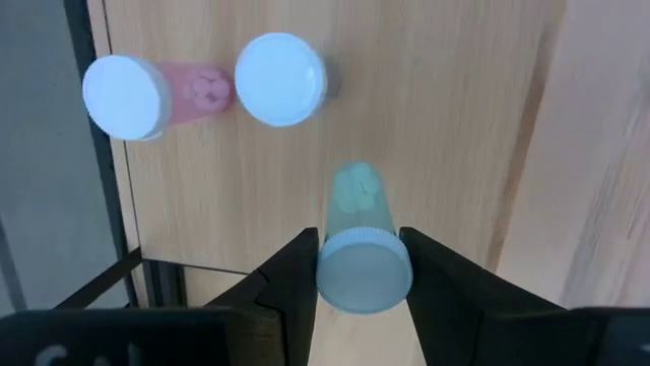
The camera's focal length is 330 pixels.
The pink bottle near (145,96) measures 3 cm across.
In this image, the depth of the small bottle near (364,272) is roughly 8 cm.
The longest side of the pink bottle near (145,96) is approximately 6 cm.
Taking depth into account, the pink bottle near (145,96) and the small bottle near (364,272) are 9 cm apart.
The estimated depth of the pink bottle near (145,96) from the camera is 11 cm.
